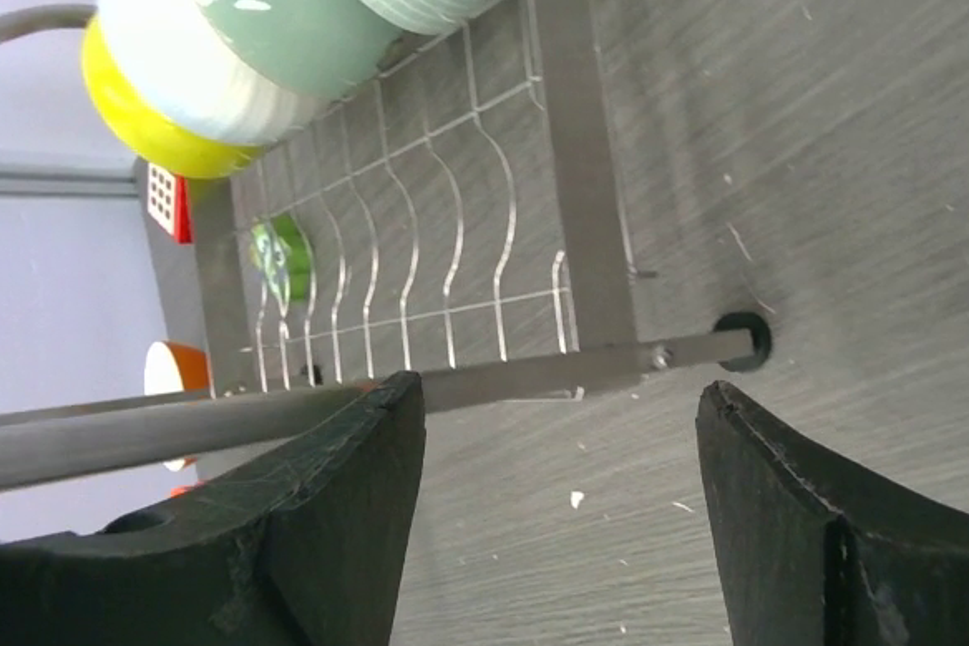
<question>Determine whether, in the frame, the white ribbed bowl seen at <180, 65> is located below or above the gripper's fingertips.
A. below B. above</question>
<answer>B.</answer>
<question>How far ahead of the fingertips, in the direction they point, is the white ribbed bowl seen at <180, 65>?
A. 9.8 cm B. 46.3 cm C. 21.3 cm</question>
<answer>C.</answer>
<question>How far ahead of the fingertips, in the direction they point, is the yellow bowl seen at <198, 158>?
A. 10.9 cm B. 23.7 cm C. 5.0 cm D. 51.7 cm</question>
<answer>B.</answer>
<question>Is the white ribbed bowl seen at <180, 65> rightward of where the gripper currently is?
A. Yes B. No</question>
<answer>B.</answer>
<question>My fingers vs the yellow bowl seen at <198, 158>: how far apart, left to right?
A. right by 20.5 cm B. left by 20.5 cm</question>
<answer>B.</answer>
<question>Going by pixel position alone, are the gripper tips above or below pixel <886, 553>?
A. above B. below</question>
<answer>A.</answer>
